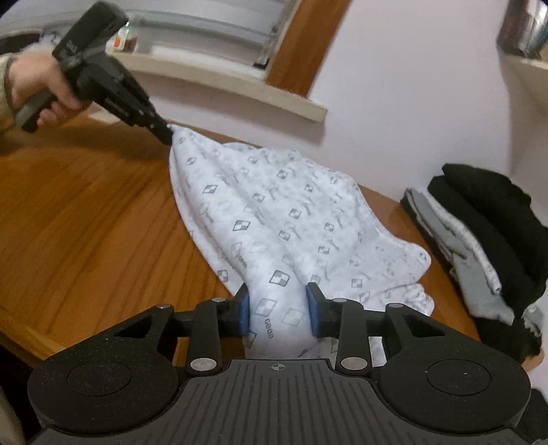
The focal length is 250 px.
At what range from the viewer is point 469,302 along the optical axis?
0.269 m

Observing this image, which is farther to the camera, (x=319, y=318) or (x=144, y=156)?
(x=144, y=156)

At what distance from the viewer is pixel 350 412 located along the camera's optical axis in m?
0.039

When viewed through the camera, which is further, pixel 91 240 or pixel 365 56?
pixel 365 56

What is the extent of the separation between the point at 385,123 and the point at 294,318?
1.440 ft

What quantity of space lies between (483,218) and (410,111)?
0.245 meters

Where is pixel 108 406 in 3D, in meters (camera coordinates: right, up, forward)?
(-0.036, -0.037, 0.034)

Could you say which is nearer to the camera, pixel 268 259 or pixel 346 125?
pixel 268 259

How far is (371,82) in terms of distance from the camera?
1.250 ft

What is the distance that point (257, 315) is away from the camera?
0.116 m

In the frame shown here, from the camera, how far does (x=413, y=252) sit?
0.257 metres

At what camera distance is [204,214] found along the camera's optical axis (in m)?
0.165

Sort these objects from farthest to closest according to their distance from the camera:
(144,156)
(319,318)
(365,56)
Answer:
(365,56) > (144,156) > (319,318)

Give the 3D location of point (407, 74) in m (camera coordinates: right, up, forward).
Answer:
(0.239, 0.289, 0.368)

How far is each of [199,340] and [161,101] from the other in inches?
17.51

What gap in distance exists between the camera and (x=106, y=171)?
0.225 metres

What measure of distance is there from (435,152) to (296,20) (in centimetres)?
38.6

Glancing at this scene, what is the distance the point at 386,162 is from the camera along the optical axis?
471 mm

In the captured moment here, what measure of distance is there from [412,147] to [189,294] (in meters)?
0.491

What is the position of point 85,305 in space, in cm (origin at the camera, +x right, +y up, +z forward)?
(-12.1, -4.8, 11.8)

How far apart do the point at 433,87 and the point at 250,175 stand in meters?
0.428

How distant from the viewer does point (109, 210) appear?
18.7 cm

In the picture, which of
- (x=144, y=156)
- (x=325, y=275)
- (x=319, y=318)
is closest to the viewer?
(x=319, y=318)
